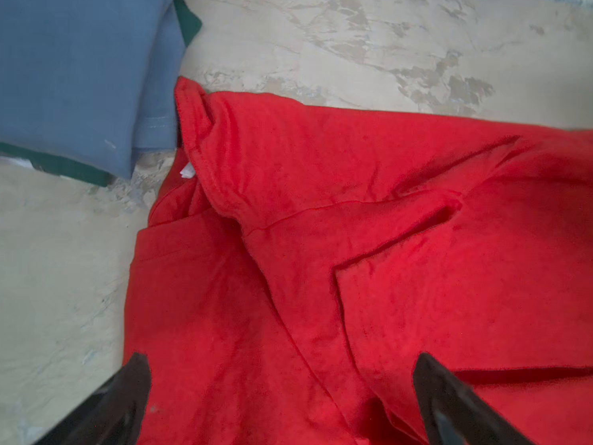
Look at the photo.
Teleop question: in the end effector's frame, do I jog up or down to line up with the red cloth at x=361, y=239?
down
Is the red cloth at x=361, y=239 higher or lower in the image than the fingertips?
higher
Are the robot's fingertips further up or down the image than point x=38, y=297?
down
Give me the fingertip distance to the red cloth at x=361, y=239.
158mm
